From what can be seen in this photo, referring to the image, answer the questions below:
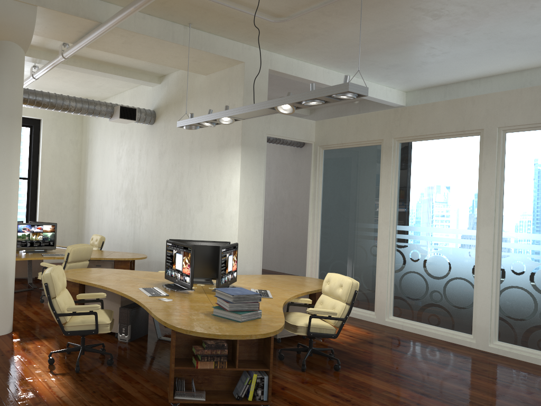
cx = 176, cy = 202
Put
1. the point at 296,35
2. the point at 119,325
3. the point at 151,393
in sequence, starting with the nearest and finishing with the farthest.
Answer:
the point at 151,393
the point at 119,325
the point at 296,35

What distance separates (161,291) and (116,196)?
20.9 ft

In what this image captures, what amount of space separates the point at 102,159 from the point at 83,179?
136 cm

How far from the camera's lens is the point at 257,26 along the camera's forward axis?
22.7 feet

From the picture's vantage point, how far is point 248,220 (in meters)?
7.80

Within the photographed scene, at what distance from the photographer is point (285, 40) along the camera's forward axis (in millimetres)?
7457

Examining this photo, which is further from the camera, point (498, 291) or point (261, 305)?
point (498, 291)

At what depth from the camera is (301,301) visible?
5.66m

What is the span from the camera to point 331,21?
666cm

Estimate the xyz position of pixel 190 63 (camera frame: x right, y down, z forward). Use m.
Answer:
(0.23, -2.35, 7.87)

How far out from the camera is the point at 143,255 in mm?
9209

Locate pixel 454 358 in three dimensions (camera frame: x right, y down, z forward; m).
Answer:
(3.43, 1.92, 5.80)

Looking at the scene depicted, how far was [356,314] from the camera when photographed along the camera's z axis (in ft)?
25.6

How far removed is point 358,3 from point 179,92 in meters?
3.99

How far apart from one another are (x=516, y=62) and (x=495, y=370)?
18.0ft

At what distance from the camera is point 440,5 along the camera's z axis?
5976mm

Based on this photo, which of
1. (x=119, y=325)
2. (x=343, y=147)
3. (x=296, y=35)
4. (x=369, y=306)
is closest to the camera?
(x=119, y=325)

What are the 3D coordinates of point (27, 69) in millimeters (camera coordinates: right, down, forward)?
(-3111, -2782, 9771)

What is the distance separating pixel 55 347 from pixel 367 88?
4.45m

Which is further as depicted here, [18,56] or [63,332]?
[18,56]

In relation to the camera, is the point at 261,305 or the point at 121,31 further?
the point at 121,31

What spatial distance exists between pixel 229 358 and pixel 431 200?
449 centimetres

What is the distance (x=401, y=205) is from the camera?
730cm
